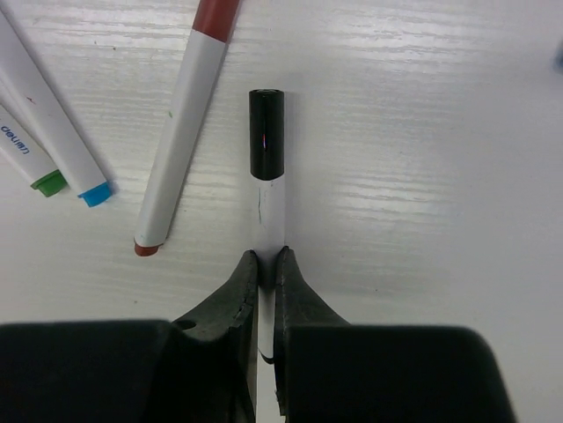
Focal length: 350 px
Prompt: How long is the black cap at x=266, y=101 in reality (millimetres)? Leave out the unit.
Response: 32

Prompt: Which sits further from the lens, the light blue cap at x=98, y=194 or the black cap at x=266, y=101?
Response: light blue cap

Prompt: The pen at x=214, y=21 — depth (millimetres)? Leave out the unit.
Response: 120

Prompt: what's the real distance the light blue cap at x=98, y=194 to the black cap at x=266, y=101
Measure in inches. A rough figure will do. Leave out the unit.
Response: 3

